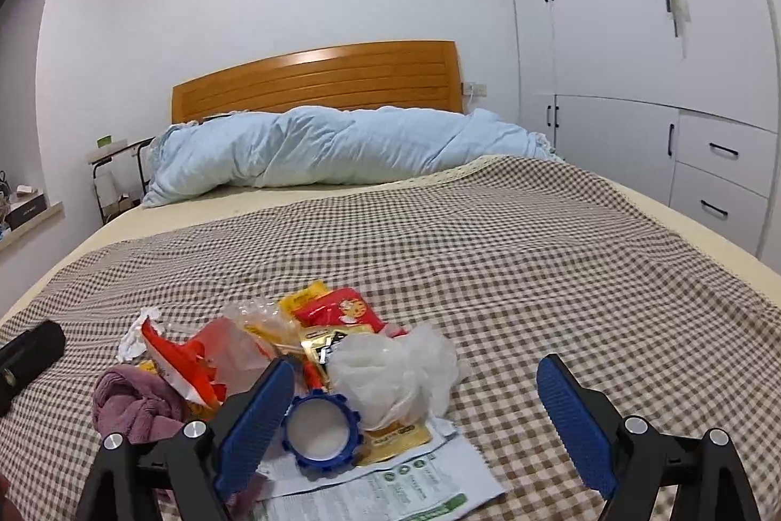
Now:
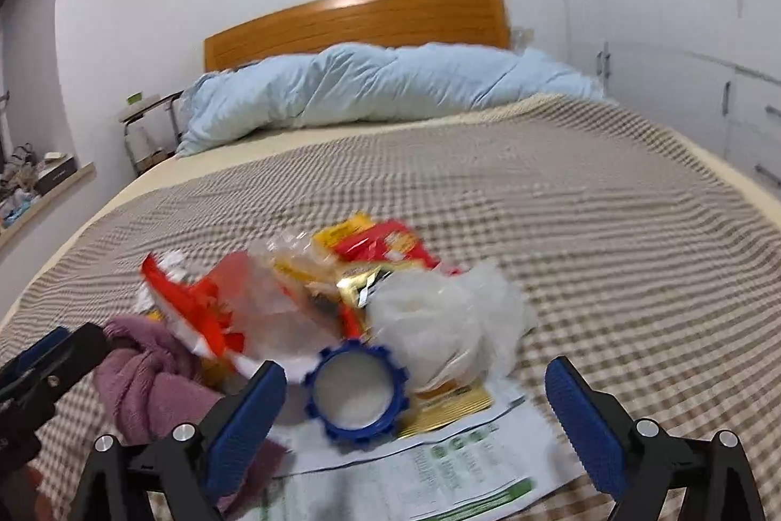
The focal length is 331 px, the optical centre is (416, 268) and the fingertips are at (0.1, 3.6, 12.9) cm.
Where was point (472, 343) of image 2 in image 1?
[412, 391]
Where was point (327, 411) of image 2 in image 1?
[299, 446]
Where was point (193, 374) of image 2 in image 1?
[183, 419]
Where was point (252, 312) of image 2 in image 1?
[233, 368]
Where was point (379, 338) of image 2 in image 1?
[337, 388]
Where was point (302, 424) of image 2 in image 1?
[278, 458]
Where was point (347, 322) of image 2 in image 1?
[310, 376]
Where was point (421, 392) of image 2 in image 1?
[372, 431]
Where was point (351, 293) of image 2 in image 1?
[313, 351]
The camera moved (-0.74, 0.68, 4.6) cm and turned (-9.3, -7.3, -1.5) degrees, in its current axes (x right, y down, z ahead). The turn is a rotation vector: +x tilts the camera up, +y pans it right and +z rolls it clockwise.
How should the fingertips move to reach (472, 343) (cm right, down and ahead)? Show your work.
In image 1: (412, 391)
Lens distortion: too large to triangulate
Depth ~ 16.7 cm
Right of the camera = (x - centre x) * depth / focal length = (472 - 416) * 16.7 / 331 = 2.8 cm
Down from the camera = (y - centre y) * depth / focal length = (343 - 268) * 16.7 / 331 = 3.8 cm
From the fingertips = (right, down, depth) - fingertips = (2.8, 3.8, 16.7) - (0.1, 3.6, 12.9) = (2.7, 0.2, 3.8) cm
Between the fingers? no
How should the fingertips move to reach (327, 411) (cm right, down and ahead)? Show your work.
In image 1: (299, 446)
Lens distortion: too large to triangulate
Depth ~ 14.7 cm
Right of the camera ~ -4.3 cm
Down from the camera ~ 7.0 cm
From the fingertips = (right, down, depth) - fingertips = (-4.3, 7.0, 14.7) - (0.1, 3.6, 12.9) = (-4.4, 3.4, 1.8) cm
Between the fingers? no
